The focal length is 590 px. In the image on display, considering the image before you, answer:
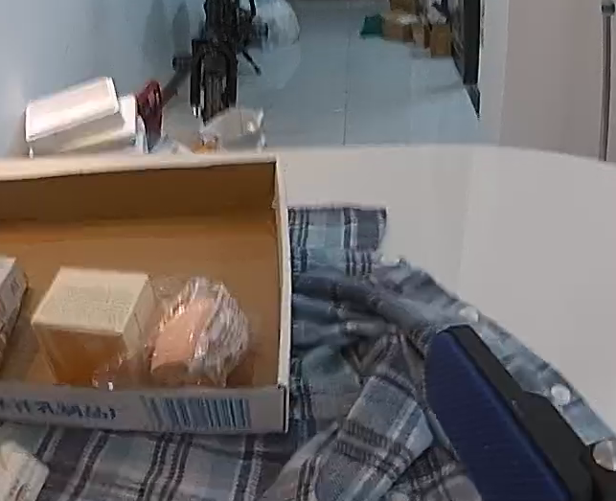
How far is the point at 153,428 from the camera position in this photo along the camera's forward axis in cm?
27.0

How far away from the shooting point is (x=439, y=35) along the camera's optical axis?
2712 mm

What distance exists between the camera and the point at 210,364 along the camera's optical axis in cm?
26.2

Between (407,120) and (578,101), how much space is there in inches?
35.43

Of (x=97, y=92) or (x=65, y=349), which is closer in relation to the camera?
(x=65, y=349)

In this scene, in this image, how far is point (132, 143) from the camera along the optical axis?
4.554 ft

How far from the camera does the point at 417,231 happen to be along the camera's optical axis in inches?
16.23

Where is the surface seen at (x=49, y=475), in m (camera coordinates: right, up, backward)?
(-0.116, -0.113, -0.249)

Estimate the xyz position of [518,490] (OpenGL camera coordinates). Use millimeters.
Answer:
(34, -38, -83)

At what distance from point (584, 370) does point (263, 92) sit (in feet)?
7.79

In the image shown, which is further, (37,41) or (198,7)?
(198,7)

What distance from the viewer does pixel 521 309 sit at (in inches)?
13.54

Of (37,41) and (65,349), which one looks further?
(37,41)

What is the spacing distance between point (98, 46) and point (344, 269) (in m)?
1.71

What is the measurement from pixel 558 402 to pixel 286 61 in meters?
2.74

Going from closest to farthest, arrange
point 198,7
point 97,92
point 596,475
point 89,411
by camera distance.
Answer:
point 596,475 → point 89,411 → point 97,92 → point 198,7

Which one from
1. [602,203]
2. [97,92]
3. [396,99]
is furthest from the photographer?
[396,99]

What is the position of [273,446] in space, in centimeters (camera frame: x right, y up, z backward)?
(-1.3, -9.3, -26.8)

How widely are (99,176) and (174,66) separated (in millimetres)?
2344

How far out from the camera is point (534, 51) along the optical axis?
52.82 inches

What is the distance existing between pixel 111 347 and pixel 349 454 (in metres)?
0.12

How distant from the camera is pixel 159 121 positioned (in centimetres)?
178.8

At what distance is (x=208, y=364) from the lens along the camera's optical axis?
261 mm
